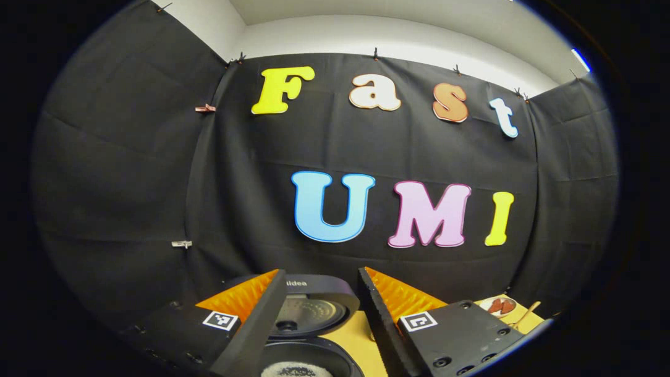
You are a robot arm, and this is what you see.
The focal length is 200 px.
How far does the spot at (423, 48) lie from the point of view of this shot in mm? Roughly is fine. 849
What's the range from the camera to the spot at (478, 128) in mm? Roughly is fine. 759
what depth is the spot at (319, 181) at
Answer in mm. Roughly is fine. 797
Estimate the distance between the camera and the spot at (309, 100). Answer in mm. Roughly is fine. 842
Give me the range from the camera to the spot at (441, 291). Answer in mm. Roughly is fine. 703
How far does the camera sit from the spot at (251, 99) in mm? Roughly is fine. 859
